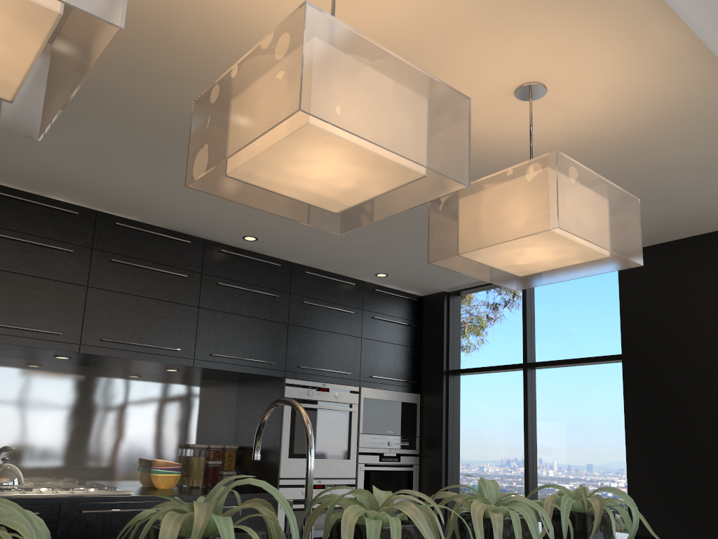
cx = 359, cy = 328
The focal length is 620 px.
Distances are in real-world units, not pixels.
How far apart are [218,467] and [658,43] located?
12.7 feet

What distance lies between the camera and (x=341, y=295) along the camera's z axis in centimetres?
495

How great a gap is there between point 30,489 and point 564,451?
3.46 meters

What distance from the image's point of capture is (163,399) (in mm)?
4610

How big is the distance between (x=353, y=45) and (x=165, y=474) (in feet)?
11.9

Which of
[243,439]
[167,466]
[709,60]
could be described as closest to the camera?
[709,60]

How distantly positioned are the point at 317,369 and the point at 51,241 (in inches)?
78.9

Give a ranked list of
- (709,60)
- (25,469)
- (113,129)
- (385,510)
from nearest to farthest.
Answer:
(385,510) → (709,60) → (113,129) → (25,469)

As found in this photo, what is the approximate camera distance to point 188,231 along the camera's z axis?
411 cm

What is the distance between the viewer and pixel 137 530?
370cm

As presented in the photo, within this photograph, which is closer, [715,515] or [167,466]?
[715,515]

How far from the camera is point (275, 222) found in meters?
3.88

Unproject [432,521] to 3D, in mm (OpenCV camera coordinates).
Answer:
(159, 419, 1344)

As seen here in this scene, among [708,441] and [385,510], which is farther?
[708,441]

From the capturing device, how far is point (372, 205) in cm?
191

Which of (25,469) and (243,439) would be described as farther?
(243,439)

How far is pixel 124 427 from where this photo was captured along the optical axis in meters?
4.40

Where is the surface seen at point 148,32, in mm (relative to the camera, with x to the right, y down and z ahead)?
(-721, -1016, 2125)

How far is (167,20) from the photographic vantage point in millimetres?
2057

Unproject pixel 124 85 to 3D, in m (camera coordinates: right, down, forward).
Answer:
(-0.93, -0.96, 2.45)

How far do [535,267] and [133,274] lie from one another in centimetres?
257

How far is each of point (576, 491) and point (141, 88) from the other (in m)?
2.17

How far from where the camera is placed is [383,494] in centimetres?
134
